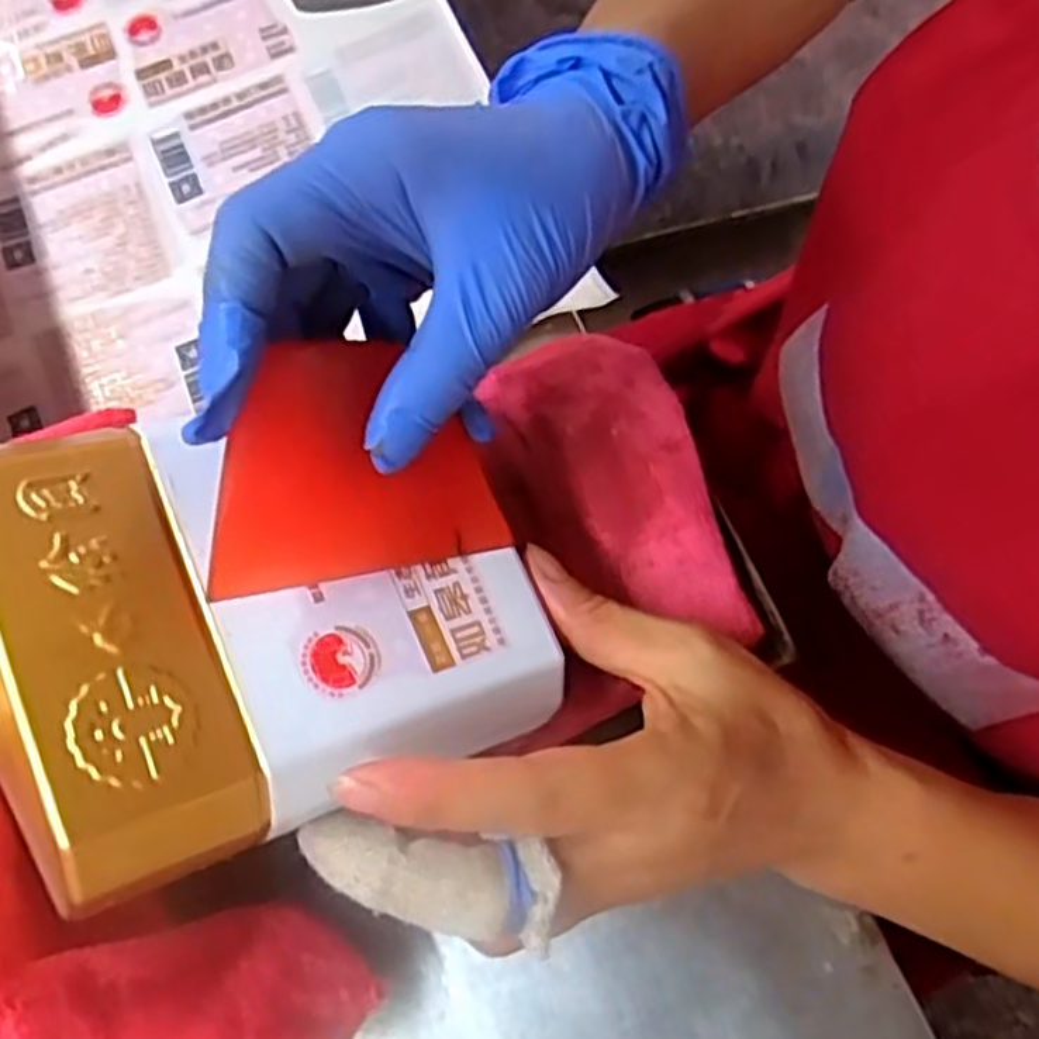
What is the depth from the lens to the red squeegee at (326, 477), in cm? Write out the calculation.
Edges: (213, 532), (512, 534)
Real size parallel to the image plane ≈ 7.7 cm
Apparent size = √((512 − 213)² + (534 − 532)²) = 299 px
Focal length ≈ 950 px
Depth = focal length × real size / apparent size = 950 × 7.7 / 299 = 24.5 cm
